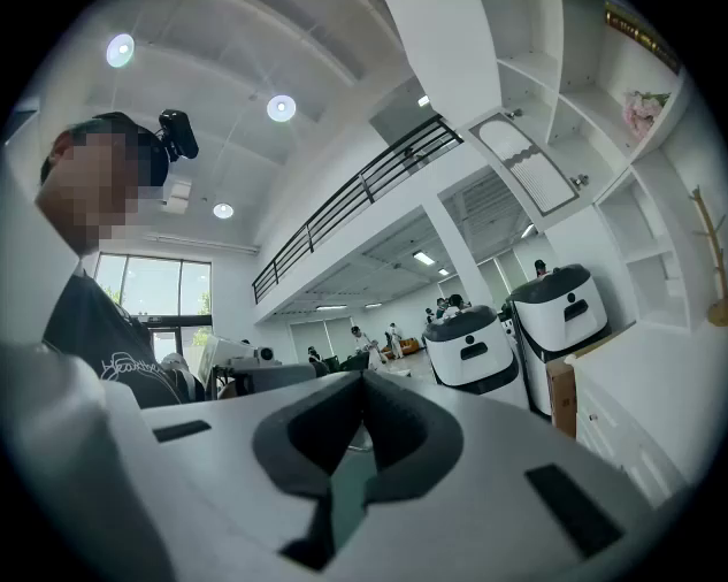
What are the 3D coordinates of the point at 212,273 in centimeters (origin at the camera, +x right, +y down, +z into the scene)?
(-457.5, -51.6, 422.2)

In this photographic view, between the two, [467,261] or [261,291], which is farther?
[261,291]

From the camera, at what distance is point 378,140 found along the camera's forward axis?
8.439 ft

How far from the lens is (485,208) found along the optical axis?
8.805 feet

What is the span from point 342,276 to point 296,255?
1.167 metres

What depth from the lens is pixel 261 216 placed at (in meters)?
4.746

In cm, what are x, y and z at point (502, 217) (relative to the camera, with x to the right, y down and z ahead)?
(317.0, -166.1, 317.3)

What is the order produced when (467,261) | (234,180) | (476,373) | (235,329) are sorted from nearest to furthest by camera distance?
(476,373) → (467,261) → (234,180) → (235,329)

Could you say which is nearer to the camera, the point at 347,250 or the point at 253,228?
the point at 347,250

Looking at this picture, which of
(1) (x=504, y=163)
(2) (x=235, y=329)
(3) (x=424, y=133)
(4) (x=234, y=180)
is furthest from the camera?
(2) (x=235, y=329)

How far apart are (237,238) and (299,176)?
9.978 ft

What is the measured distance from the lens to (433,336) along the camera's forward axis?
1094mm

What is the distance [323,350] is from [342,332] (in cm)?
93.6

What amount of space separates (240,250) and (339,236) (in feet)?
14.197

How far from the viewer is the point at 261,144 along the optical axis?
9.940 feet

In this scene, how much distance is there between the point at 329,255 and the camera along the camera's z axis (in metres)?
2.829

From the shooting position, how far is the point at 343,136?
2.992 m

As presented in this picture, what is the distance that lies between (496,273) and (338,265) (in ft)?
17.216

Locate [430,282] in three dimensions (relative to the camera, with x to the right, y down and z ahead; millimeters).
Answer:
(2245, -286, 5609)

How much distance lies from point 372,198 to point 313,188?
6.096ft

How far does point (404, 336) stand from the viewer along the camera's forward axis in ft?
19.648

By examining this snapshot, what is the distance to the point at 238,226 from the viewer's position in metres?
4.894
